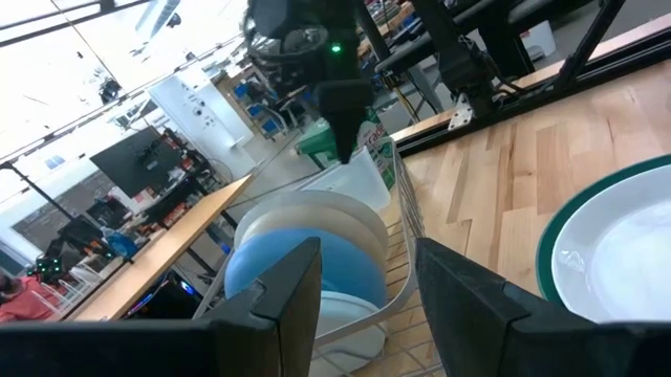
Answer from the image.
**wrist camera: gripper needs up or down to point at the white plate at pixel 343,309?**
down

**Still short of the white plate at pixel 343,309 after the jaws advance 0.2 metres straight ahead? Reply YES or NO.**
NO.

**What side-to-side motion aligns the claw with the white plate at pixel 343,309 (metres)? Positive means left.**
+0.006

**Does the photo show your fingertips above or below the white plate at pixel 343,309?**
Above.

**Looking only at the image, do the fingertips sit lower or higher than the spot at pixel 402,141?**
Lower.

